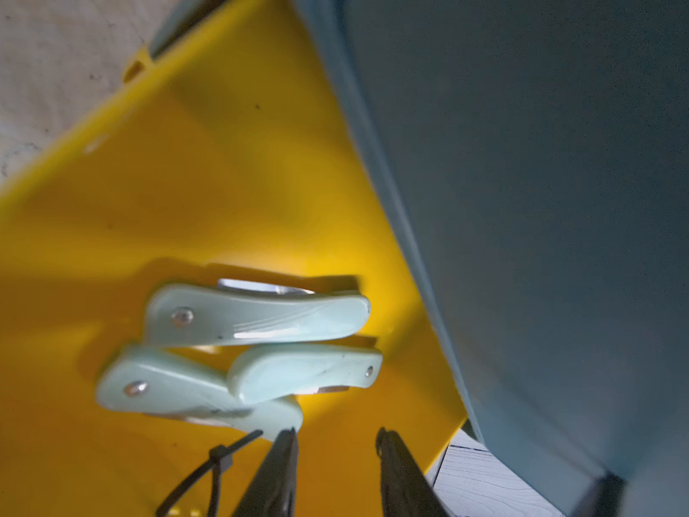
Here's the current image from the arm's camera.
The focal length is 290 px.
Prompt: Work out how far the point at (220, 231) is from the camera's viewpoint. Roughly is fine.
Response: 101 mm

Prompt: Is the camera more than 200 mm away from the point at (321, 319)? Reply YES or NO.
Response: NO

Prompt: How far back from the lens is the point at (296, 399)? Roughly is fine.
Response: 160 mm

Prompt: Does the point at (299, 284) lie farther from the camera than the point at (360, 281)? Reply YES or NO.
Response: NO

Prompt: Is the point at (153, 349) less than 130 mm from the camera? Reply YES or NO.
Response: YES

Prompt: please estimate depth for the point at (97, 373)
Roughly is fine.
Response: 93 mm

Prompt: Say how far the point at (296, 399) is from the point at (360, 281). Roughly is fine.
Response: 73 mm

